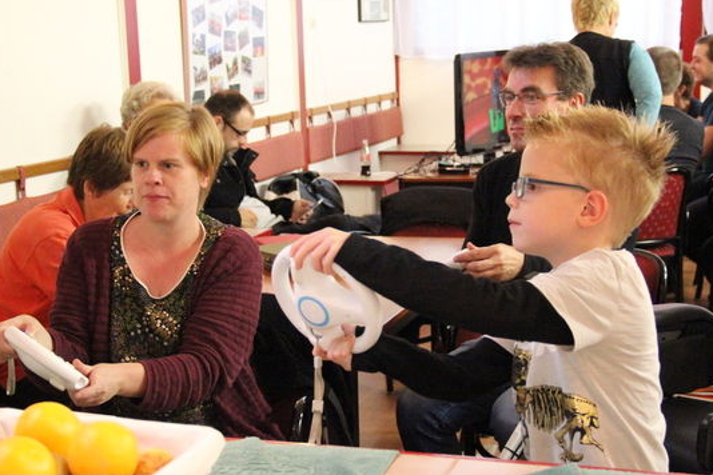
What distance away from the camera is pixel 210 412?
6.54 feet

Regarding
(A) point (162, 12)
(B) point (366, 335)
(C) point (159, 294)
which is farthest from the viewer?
(A) point (162, 12)

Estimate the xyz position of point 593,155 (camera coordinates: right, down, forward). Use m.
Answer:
(0.40, -0.14, 1.56)

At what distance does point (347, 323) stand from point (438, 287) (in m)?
0.15

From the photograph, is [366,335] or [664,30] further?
[664,30]

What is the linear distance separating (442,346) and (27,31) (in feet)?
6.77

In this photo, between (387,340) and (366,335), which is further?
(387,340)

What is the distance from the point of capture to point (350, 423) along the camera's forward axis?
105 inches

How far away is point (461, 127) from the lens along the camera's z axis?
521 centimetres

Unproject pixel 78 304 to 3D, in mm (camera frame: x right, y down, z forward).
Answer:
(-601, 146, 2021)

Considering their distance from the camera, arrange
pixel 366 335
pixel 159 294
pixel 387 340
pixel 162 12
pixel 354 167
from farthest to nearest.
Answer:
pixel 354 167 → pixel 162 12 → pixel 159 294 → pixel 387 340 → pixel 366 335

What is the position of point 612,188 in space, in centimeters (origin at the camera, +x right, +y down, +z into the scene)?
(43, -8, 156)

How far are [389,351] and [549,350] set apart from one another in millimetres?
280

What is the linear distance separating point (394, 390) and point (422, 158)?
255 centimetres

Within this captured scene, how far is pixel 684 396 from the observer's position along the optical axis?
237cm

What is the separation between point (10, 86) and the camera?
11.0 ft

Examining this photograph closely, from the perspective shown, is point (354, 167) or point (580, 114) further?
point (354, 167)

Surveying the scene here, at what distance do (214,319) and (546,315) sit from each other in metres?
0.78

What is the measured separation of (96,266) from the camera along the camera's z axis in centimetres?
202

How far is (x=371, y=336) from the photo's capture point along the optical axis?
141 cm

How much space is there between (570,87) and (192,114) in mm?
1069

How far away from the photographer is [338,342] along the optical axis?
4.77ft

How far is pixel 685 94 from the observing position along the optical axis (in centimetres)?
616
